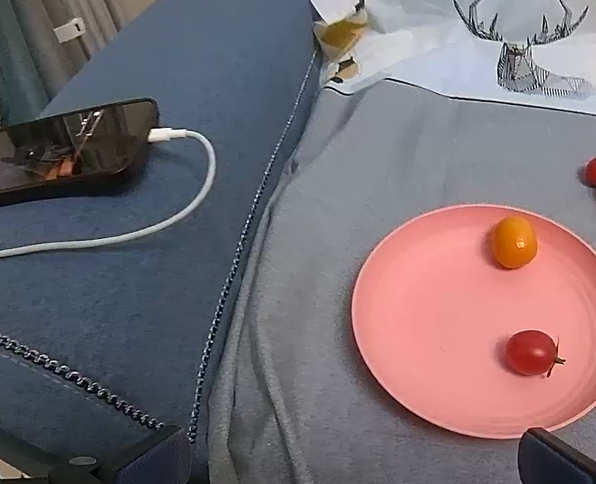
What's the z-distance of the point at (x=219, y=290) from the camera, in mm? 353 millimetres
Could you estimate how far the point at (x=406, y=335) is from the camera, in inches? 13.3 inches
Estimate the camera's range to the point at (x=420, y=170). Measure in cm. 45.9 centimetres
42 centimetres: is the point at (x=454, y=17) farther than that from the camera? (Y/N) Y
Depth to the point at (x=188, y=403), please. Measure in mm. 288 millimetres
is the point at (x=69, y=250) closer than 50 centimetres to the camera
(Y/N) Y
